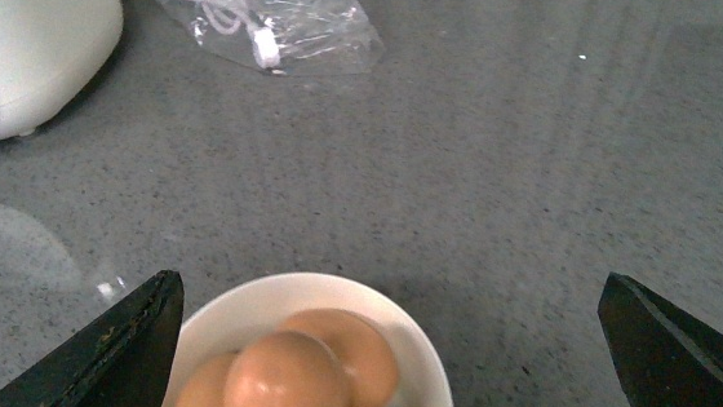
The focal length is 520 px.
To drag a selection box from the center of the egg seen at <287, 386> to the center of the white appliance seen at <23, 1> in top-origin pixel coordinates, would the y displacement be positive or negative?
negative
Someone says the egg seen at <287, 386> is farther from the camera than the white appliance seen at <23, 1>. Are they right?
no
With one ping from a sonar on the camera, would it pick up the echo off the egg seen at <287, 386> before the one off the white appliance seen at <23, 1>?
yes
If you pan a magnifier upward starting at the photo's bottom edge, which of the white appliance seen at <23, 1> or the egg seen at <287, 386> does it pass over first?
the egg
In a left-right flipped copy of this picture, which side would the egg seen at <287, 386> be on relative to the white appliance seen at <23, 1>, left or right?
left
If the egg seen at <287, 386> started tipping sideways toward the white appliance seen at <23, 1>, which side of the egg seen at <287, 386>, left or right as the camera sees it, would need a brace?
left
